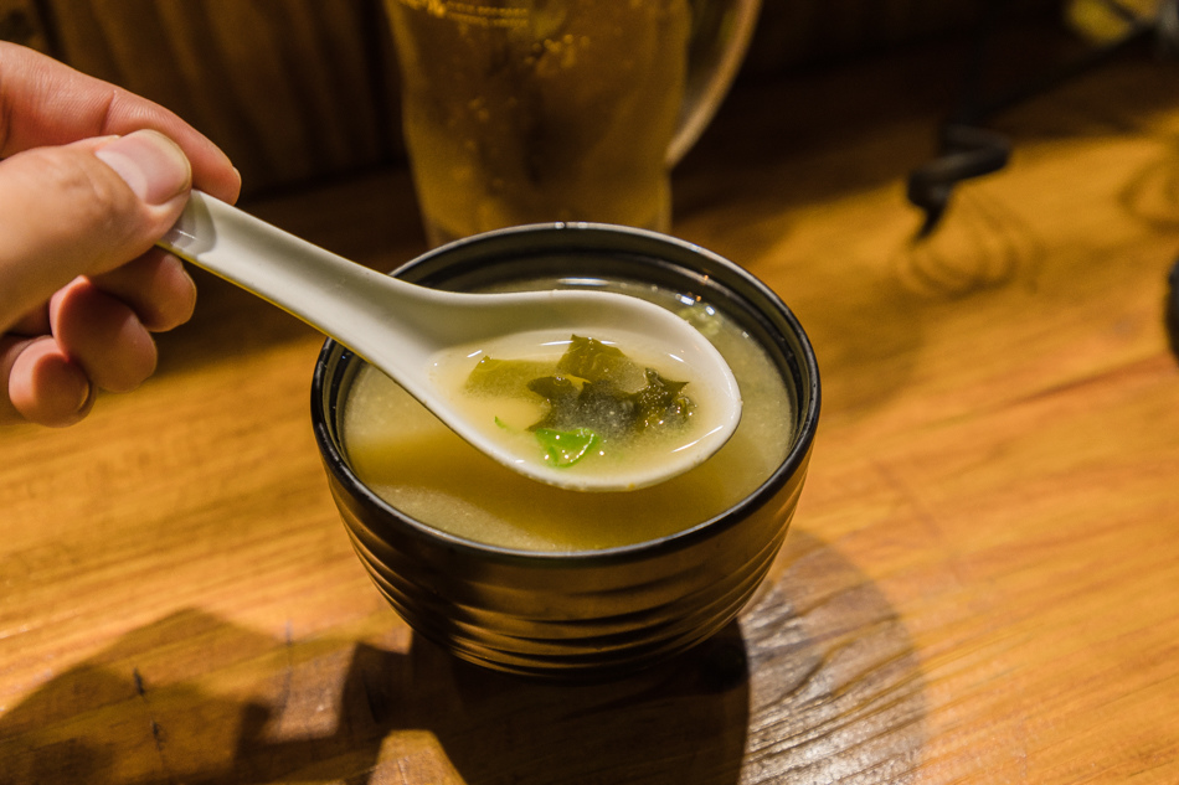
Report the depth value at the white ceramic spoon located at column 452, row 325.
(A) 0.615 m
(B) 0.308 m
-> (B)
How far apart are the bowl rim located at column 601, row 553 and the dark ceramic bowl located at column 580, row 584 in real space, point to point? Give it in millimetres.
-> 8 mm
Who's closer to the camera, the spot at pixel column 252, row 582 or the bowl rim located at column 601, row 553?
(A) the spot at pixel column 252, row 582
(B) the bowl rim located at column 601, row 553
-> (B)
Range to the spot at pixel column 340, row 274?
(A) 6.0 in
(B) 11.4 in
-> (B)
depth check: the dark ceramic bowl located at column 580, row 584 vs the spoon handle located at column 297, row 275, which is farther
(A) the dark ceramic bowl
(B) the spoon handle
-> (B)
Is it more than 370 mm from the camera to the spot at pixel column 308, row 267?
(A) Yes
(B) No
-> (B)
